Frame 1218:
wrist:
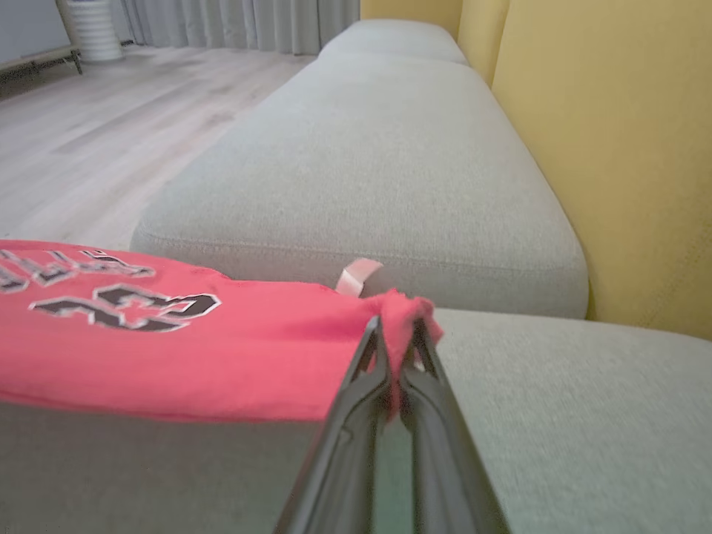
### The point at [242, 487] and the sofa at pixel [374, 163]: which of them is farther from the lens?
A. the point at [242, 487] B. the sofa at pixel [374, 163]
B.

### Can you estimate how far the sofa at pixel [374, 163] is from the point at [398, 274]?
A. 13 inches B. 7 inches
B.

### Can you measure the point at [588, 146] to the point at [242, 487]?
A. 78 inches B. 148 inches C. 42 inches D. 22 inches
D.

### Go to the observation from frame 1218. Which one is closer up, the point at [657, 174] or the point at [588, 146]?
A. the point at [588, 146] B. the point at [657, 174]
B.

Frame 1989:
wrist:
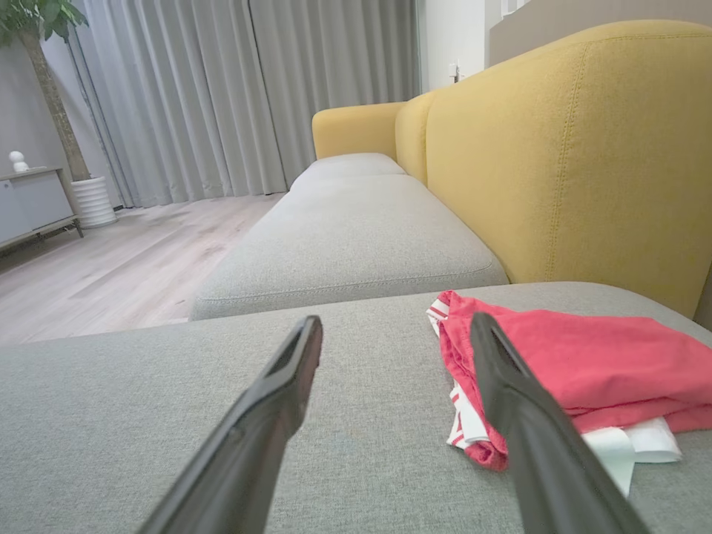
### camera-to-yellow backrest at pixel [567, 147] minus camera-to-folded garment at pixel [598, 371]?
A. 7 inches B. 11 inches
B.

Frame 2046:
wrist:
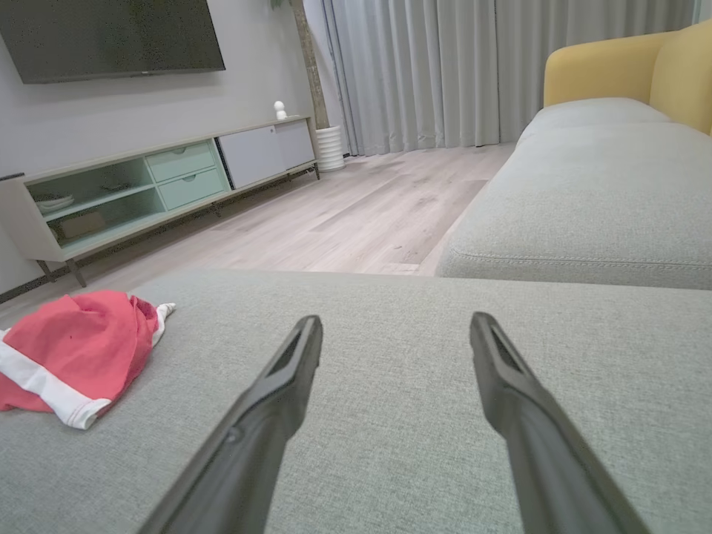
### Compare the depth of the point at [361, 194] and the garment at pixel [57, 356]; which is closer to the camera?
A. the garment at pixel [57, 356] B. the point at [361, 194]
A.

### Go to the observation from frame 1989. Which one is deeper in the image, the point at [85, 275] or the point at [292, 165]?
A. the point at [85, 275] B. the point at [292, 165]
B.

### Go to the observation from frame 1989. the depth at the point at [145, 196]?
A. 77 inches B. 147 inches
B.

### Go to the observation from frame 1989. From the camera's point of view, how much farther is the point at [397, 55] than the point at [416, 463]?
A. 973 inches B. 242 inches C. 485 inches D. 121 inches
D.

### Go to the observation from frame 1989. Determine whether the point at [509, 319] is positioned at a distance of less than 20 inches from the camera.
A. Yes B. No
A.

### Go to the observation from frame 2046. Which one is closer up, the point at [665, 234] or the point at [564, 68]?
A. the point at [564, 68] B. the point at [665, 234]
B.

